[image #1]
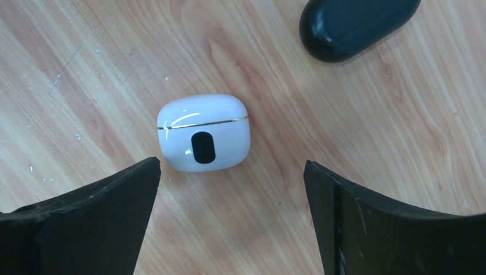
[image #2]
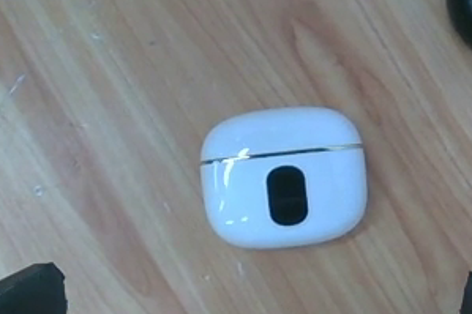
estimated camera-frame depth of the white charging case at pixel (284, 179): 21.3 cm
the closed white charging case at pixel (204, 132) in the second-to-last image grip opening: 5.1 cm
